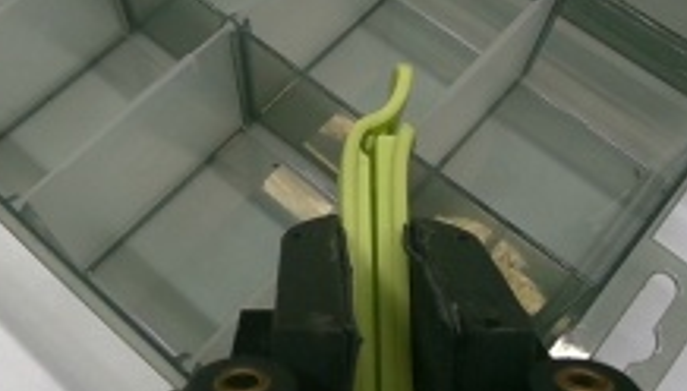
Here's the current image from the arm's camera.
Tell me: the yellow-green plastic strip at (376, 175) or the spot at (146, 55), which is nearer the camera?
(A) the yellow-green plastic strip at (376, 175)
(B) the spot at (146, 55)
(A) the yellow-green plastic strip at (376, 175)
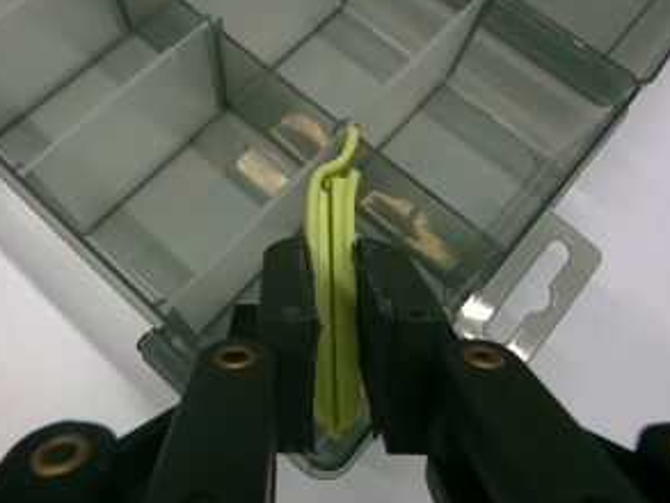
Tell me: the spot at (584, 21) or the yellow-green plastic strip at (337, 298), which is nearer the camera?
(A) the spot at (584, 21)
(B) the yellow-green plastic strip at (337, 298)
(B) the yellow-green plastic strip at (337, 298)
